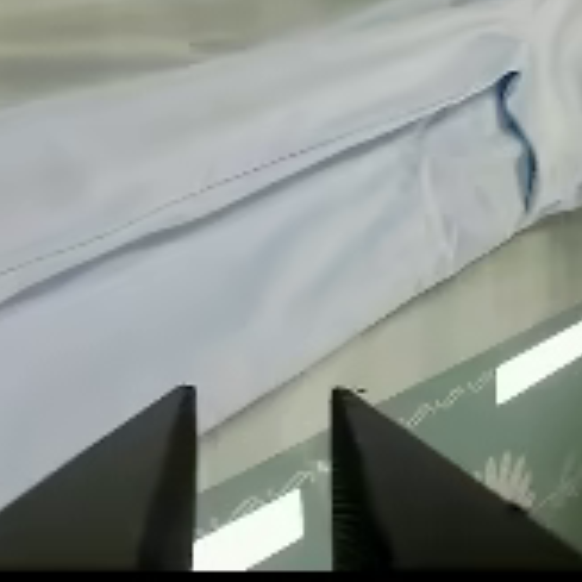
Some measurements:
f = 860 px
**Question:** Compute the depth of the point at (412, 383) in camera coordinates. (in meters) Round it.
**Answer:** 0.46 meters

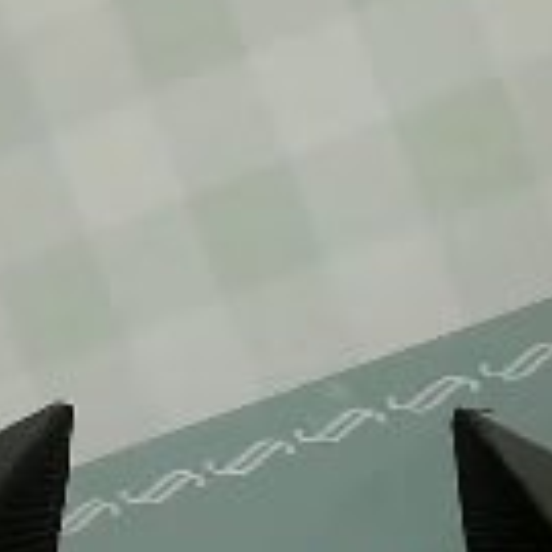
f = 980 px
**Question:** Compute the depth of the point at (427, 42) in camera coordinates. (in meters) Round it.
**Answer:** 0.34 meters

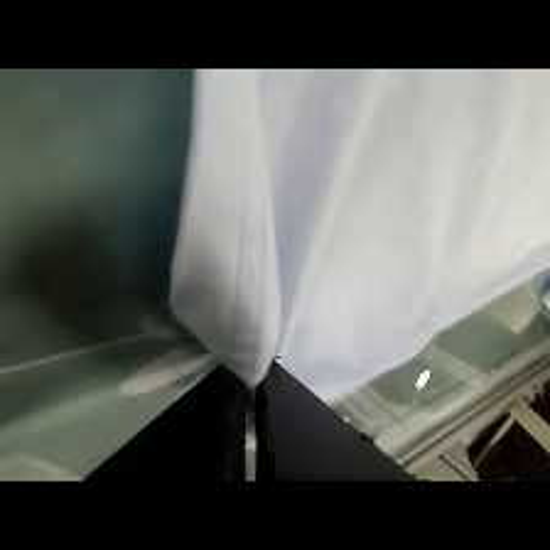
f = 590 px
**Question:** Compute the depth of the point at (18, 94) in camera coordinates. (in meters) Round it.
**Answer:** 0.08 meters

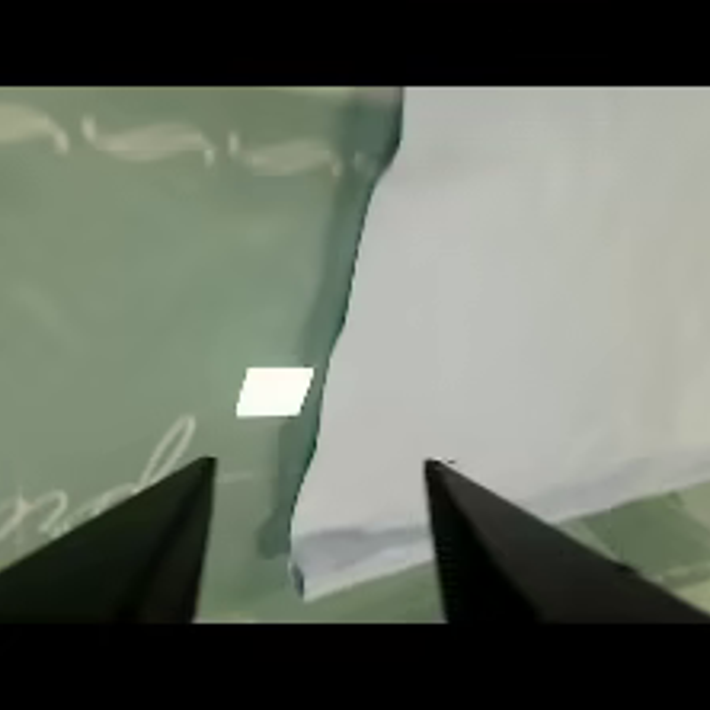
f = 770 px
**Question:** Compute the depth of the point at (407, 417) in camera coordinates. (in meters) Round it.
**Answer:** 0.27 meters

